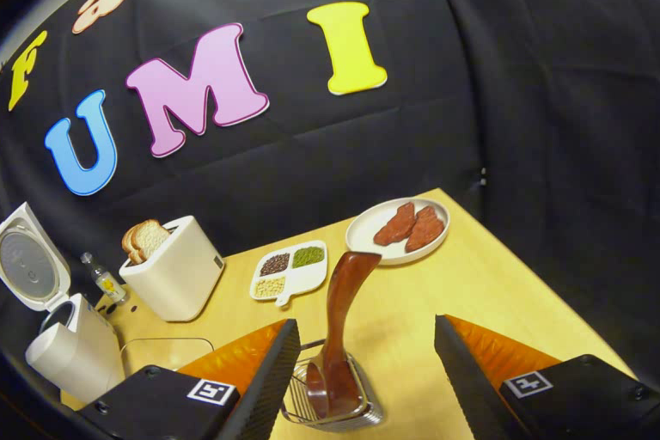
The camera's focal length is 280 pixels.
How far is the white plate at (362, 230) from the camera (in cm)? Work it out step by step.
Physical size ≈ 20.3 cm
Edge pixels: (346, 244), (450, 218)
Apparent size = √((450 − 346)² + (244 − 218)²) = 107 px
Depth = focal length × physical size ÷ apparent size = 280 × 20.3 ÷ 107 = 53.1 cm
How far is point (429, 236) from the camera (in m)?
0.461
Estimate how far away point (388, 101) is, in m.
0.693
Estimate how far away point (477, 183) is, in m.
0.879
